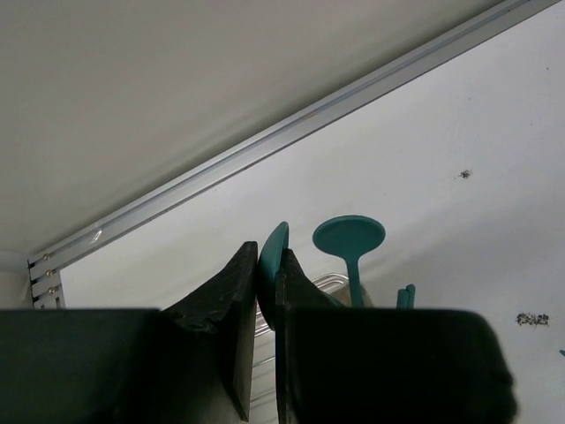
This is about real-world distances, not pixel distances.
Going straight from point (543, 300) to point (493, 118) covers 0.213 m.
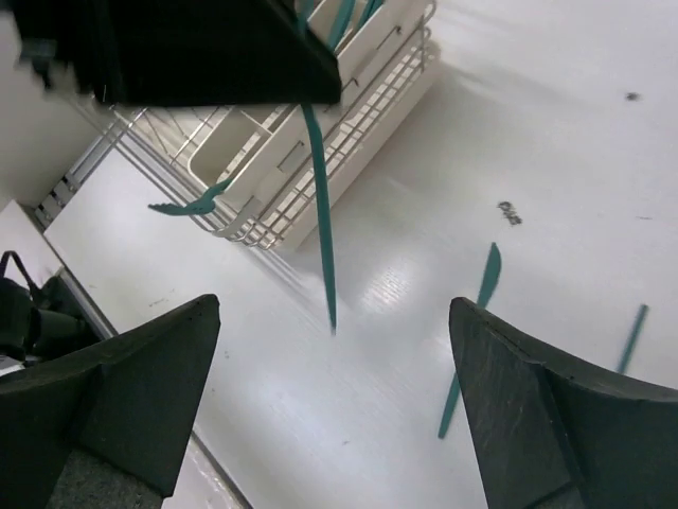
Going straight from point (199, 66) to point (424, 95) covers 0.391 m.
